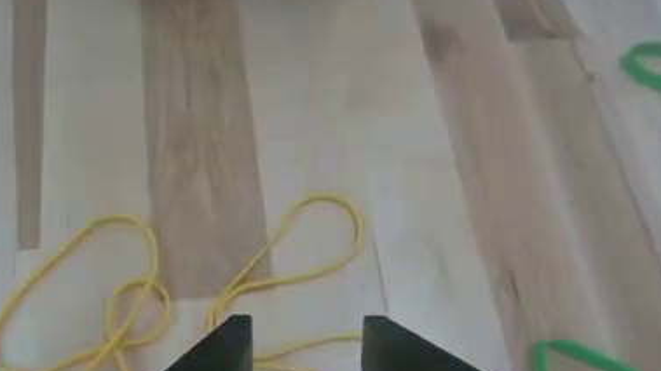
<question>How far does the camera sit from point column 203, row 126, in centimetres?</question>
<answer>Point column 203, row 126 sits about 24.5 centimetres away.</answer>
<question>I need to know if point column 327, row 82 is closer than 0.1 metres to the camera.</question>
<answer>No.</answer>
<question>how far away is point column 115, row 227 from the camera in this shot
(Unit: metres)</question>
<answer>Estimated at 0.217 metres.</answer>
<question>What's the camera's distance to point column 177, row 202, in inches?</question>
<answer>Roughly 8.9 inches.</answer>
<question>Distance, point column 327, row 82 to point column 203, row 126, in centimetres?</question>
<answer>Approximately 6.1 centimetres.</answer>
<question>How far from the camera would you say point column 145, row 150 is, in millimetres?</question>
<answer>That's 235 millimetres.</answer>
